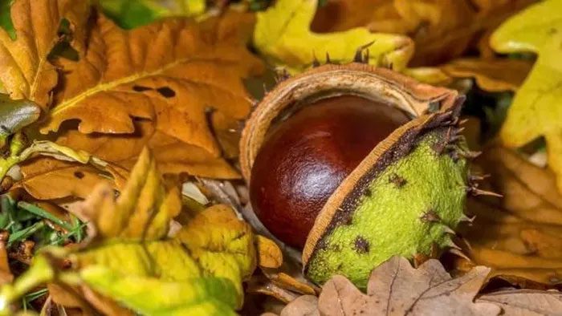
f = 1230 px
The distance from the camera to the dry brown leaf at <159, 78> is 27.3 centimetres.
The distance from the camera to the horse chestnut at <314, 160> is 25.0 centimetres.
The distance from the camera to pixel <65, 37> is 26.5 centimetres.
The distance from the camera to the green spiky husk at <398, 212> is 23.7 centimetres.
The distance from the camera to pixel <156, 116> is 26.9 centimetres.
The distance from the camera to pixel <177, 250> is 21.6 centimetres.
